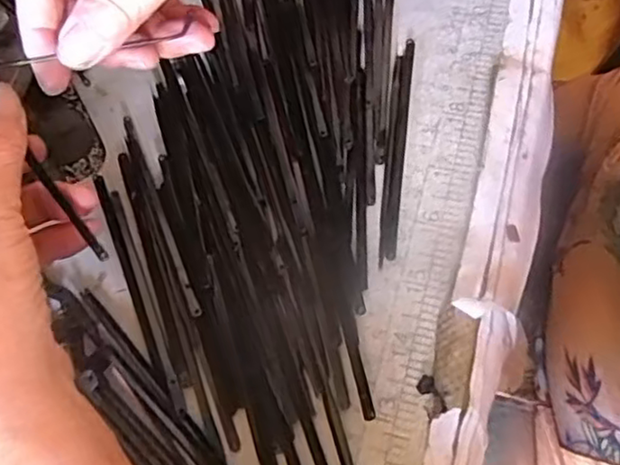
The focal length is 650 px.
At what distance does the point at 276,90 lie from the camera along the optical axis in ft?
0.930

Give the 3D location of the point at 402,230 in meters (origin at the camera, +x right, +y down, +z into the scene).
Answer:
(0.037, -0.001, 0.263)

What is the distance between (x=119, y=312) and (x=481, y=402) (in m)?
0.145

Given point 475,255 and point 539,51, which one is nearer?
point 475,255

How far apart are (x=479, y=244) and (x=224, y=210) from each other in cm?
10.3

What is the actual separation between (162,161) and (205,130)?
0.91 inches

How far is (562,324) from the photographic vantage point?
0.345m

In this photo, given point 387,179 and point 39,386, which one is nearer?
point 39,386

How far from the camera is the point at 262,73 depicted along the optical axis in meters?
0.287

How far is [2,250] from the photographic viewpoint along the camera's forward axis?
183mm

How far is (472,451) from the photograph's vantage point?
0.745ft

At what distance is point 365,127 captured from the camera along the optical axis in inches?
10.90

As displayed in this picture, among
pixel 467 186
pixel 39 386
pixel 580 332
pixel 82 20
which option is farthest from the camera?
pixel 580 332

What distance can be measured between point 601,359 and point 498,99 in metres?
0.140

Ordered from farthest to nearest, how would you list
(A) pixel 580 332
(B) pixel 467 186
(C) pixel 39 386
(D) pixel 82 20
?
(A) pixel 580 332, (B) pixel 467 186, (D) pixel 82 20, (C) pixel 39 386

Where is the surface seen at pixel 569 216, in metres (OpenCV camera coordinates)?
(0.154, -0.009, 0.389)

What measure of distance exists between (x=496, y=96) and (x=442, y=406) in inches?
5.03

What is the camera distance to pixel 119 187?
0.281 m

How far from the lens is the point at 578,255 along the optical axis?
1.152ft

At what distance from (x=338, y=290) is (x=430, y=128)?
0.264ft

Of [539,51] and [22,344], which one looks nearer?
[22,344]

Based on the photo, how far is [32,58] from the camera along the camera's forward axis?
243 millimetres

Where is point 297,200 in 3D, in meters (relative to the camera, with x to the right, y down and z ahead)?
(-0.005, -0.013, 0.265)
